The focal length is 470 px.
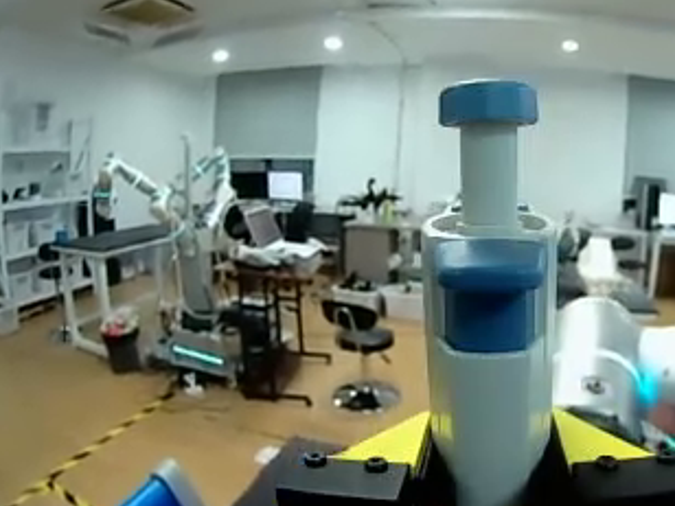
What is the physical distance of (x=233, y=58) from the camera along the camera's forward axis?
515.2 centimetres

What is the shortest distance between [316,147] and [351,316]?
3726 millimetres

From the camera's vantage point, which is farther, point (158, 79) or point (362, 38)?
point (158, 79)

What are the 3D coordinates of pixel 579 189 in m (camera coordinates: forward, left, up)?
(4.630, -2.659, 0.718)

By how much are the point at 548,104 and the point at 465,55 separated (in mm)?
1089

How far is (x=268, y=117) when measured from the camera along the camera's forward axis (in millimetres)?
5774

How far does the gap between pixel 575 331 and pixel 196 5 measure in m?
4.093

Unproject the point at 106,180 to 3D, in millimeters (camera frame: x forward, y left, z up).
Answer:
(2537, 1427, 400)

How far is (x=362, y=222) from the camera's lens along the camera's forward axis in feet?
13.478

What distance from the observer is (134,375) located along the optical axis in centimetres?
272.7

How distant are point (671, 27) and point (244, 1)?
11.562ft

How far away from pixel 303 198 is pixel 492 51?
2806 mm

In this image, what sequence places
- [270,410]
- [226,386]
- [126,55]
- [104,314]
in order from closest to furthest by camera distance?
[270,410]
[226,386]
[104,314]
[126,55]

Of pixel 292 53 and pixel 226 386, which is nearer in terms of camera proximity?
pixel 226 386

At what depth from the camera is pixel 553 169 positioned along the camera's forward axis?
4687mm

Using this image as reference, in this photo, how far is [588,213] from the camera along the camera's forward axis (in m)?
4.642

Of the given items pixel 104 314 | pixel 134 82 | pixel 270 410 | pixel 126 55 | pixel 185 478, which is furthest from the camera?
pixel 134 82

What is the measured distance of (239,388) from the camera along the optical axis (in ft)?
8.484

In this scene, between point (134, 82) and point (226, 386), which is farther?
point (134, 82)

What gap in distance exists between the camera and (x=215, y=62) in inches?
210.77

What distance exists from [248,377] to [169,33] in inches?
135.28

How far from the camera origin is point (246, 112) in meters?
5.884

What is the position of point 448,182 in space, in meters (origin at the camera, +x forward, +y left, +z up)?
(5.054, -1.222, 0.786)
